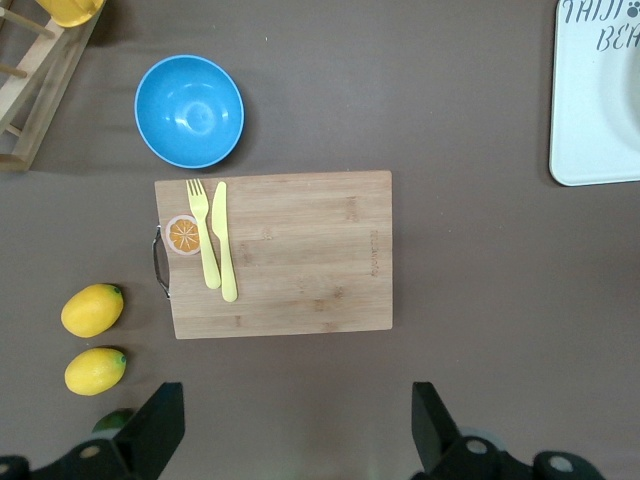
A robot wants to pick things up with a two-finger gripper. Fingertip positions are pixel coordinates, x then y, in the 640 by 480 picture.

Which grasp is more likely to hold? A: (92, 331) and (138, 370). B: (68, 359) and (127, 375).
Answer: B

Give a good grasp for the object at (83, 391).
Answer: [[75, 348], [120, 387]]

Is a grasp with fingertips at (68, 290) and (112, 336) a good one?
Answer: Yes

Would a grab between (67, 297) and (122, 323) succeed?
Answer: Yes

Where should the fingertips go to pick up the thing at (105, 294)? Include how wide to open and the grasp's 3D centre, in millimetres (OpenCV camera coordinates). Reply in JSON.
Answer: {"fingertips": [[77, 284], [116, 331]], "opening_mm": 85, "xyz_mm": [-325, 92, 553]}

